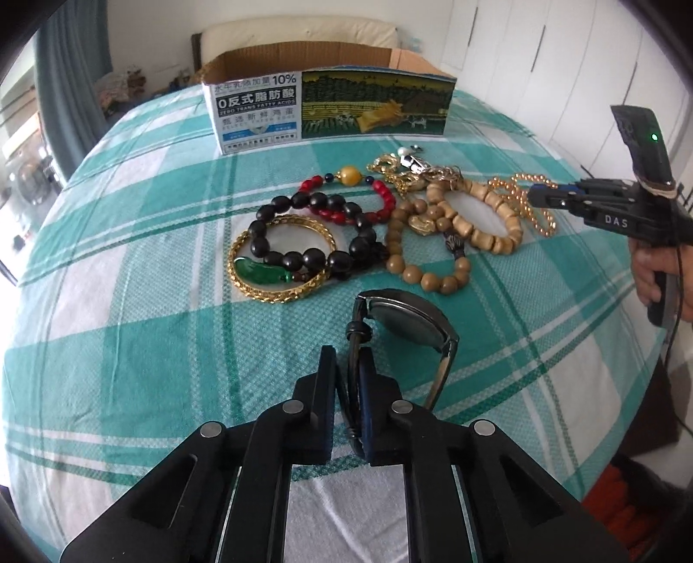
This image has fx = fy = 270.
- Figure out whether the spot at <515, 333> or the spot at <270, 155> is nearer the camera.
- the spot at <515, 333>
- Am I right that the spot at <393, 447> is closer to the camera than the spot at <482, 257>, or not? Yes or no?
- yes
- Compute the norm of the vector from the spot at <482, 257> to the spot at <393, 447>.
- 155 mm
